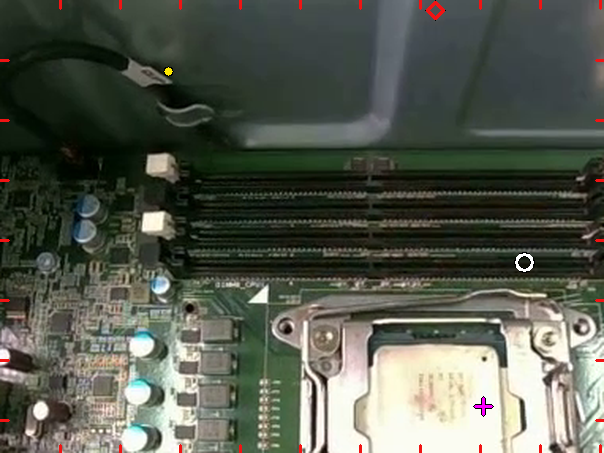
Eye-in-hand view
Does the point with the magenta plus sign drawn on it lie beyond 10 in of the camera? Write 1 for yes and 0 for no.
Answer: 0
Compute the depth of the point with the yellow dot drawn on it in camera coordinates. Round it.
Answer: Approximately 7 in.
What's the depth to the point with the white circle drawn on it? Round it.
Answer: Approximately 8 in.
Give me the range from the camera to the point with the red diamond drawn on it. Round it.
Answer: Approximately 6 in.
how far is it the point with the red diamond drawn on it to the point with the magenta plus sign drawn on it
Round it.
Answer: Approximately 4 in.
